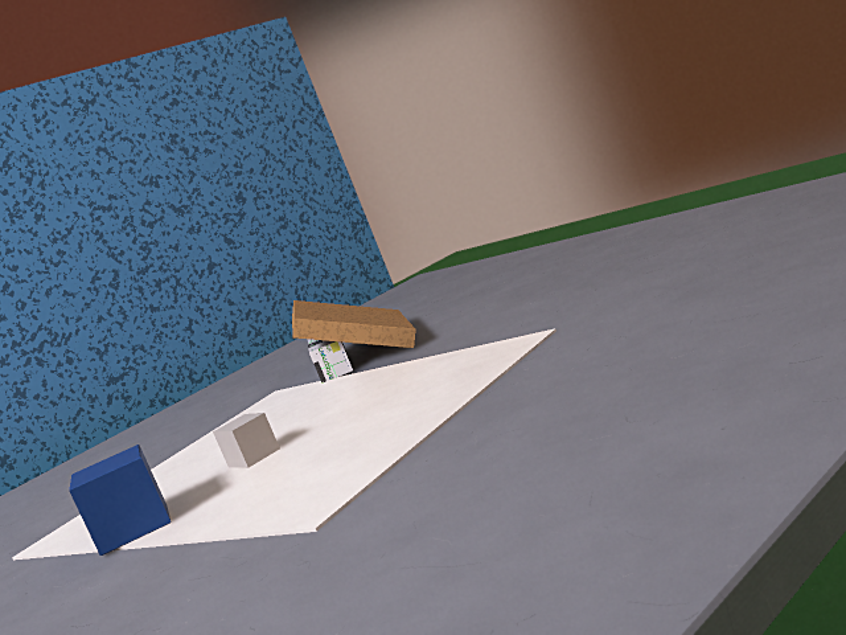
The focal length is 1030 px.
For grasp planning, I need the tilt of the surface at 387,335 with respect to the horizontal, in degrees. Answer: 90
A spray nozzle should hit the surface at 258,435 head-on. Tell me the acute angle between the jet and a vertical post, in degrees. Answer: 90
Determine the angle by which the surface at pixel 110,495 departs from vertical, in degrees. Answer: 0
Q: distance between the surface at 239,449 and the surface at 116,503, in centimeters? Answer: 11.0
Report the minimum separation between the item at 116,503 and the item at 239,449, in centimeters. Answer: 6.2
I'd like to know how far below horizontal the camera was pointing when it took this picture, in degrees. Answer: 9
